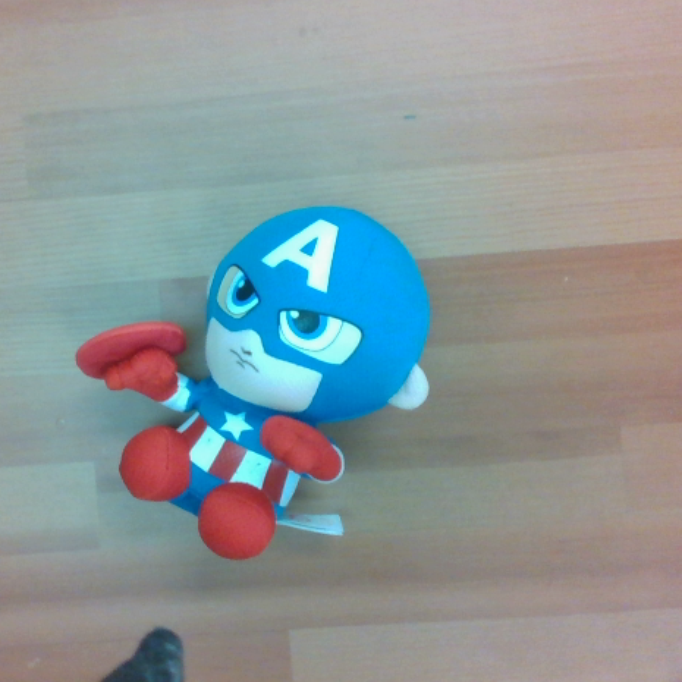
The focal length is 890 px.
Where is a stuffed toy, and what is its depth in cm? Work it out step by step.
Pixel: (319, 311)
Edge pixels: (132, 492), (426, 294)
Size in the image = √((426 − 132)² + (492 − 294)²) = 354 px
True size ≈ 14.8 cm
Depth = focal length × true size ÷ size in the image = 890 × 14.8 ÷ 354 = 37.2 cm
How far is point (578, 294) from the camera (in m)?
0.42
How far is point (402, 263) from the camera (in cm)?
36.1
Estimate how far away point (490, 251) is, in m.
0.42
